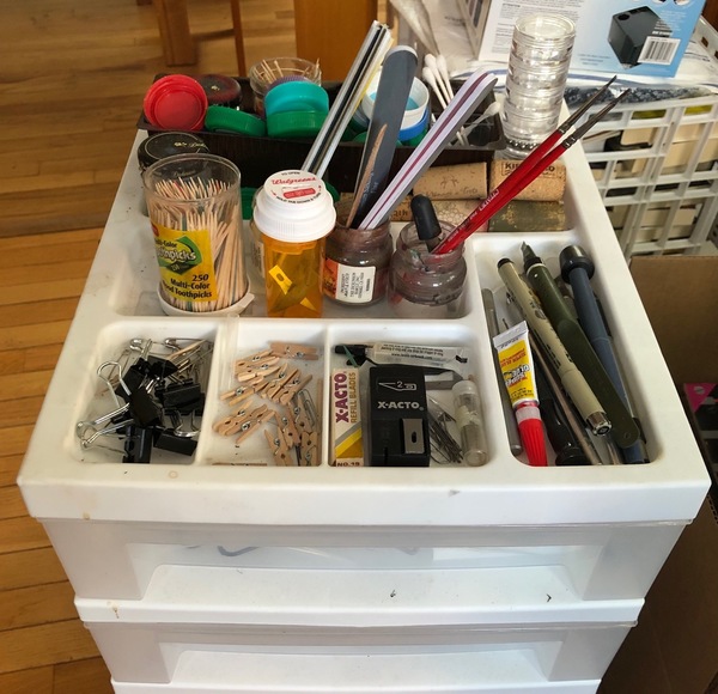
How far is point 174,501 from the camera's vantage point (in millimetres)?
541

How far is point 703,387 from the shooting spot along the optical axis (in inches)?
45.0

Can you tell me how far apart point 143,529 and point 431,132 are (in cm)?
37

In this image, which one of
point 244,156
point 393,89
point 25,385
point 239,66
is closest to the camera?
point 393,89

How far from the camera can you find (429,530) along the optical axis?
57 centimetres

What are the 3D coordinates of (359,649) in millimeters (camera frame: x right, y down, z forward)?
(1, 295, 751)

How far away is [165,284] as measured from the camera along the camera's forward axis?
2.13 ft

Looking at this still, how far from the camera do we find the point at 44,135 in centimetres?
197

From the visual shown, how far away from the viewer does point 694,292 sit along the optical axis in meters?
1.04

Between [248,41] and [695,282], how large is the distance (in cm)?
177

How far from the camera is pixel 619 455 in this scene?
0.58 metres

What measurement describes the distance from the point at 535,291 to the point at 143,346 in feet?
1.14

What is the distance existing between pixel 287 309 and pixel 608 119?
1.96 ft

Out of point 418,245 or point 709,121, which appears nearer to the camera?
point 418,245

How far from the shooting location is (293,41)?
235 centimetres

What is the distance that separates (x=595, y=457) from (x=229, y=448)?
0.28 metres

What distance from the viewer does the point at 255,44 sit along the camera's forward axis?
2340 mm

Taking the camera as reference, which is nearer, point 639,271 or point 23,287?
point 639,271

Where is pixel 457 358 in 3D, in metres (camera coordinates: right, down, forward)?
(0.08, 0.01, 0.65)

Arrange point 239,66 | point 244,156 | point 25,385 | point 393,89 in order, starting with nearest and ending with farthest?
point 393,89 < point 244,156 < point 25,385 < point 239,66

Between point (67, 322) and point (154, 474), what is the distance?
1.03 meters

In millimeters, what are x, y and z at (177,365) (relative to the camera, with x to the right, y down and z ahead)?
(-150, 15, 639)

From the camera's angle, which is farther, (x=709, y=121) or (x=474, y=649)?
(x=709, y=121)
